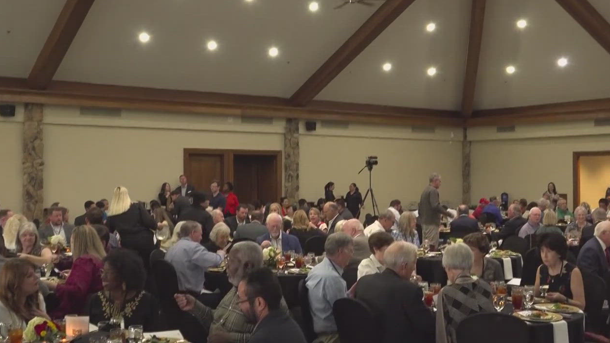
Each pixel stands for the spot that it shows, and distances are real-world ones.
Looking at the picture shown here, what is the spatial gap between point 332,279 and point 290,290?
2.03 meters

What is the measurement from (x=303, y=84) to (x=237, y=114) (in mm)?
1577

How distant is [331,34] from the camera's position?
1381 centimetres

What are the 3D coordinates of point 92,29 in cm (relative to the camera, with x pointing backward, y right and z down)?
(-1170, -349, -232)

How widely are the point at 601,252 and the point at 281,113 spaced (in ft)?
34.1

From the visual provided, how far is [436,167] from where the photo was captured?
18.7 meters

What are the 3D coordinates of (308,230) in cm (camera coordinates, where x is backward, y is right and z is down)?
(-885, 4, 73)

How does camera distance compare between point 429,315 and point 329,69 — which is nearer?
point 429,315

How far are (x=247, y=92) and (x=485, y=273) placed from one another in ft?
33.8

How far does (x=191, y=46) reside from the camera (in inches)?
504

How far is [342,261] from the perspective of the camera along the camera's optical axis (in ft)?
15.6

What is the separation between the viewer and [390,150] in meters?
17.8

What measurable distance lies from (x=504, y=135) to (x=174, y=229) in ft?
43.0

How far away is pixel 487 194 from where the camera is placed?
1902cm

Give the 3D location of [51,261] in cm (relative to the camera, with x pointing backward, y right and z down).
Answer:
(-655, -234, 84)

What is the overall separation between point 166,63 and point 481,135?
30.3ft

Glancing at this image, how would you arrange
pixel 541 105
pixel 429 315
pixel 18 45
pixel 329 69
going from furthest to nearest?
pixel 541 105
pixel 329 69
pixel 18 45
pixel 429 315

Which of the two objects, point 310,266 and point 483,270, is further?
point 310,266

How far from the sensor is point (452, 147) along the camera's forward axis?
749 inches

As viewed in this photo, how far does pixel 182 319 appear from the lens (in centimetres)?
564

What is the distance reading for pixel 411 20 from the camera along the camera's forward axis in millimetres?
14258

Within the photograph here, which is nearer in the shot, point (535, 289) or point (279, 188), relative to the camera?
point (535, 289)

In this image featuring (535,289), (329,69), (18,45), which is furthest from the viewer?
(329,69)
